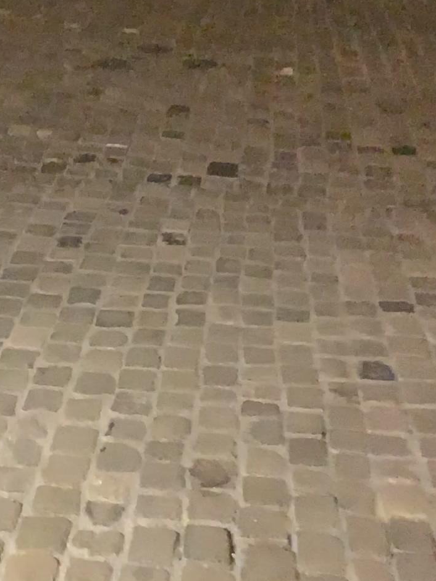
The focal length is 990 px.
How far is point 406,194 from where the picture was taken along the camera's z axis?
3516 mm

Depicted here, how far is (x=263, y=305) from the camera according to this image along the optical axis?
2.74 m

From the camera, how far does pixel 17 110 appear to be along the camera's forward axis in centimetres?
400

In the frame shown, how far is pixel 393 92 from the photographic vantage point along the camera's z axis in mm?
4401

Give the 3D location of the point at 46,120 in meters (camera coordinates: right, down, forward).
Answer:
(-0.69, -0.69, 3.93)

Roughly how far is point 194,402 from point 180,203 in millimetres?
1167

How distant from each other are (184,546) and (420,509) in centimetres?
50

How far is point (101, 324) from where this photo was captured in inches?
102

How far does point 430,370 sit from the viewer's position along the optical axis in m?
2.50

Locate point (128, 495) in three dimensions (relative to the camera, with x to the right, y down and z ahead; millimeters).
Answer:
(-181, 418, 2003)

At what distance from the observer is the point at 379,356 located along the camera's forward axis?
2.54 meters

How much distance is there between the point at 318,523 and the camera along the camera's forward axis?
1970 mm

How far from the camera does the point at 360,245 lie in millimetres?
3132

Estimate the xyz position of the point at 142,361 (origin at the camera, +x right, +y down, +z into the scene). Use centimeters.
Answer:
(-19, 18, 245)
